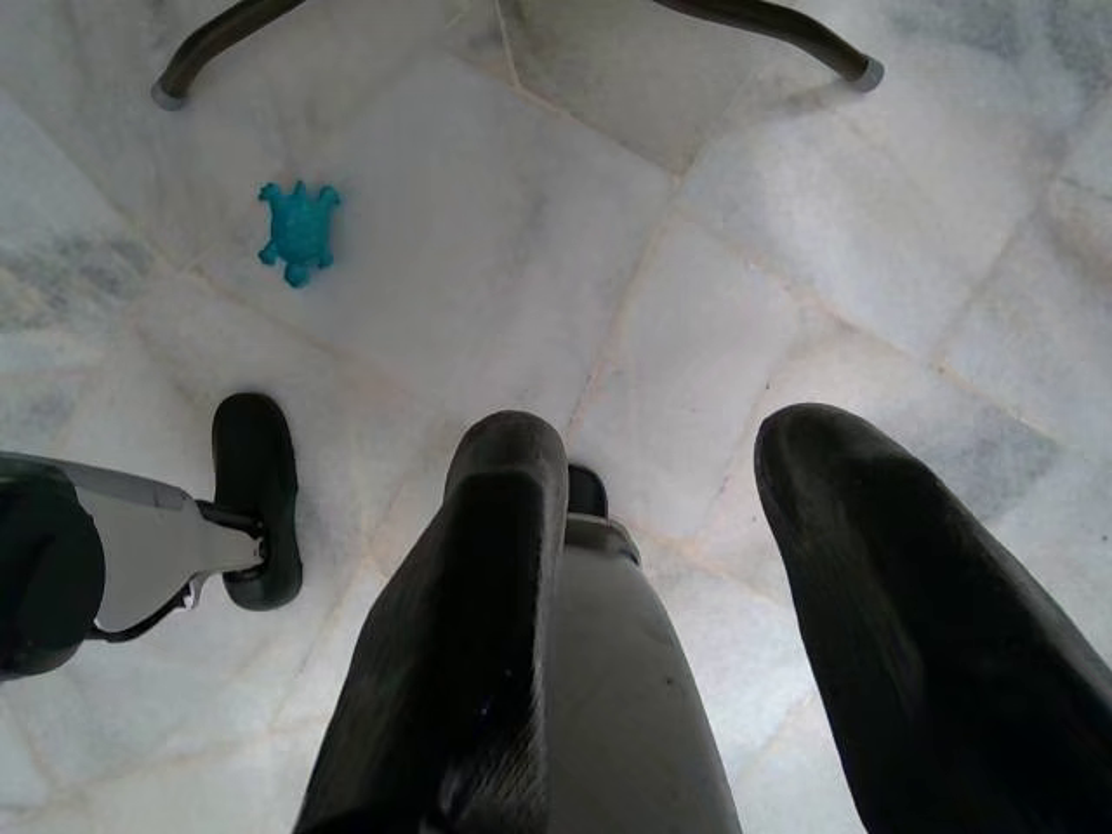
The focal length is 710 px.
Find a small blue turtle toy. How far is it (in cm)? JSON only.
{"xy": [299, 231], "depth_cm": 61.2}
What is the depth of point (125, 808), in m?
0.658
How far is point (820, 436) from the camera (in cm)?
9.0
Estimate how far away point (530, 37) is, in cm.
61.7
